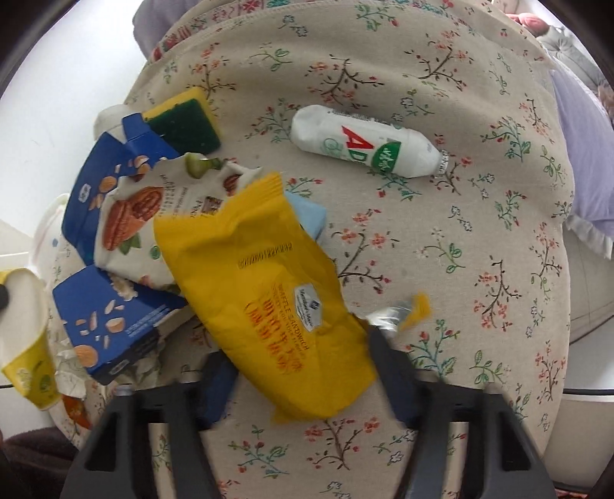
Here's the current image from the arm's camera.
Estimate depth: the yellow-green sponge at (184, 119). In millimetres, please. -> The yellow-green sponge at (184, 119) lies at roughly 132 millimetres from the camera.
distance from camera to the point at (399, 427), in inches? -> The point at (399, 427) lies at roughly 4.7 inches from the camera.
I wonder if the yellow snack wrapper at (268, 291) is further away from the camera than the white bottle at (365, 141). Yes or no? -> no
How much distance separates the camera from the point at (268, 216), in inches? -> The estimated depth of the point at (268, 216) from the camera is 3.2 inches.
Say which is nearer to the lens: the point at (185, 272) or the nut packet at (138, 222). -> Of the point at (185, 272) and the nut packet at (138, 222), the shallower in depth is the point at (185, 272).
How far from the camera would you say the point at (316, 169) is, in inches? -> Relative to the camera, the point at (316, 169) sits at a depth of 6.7 inches.
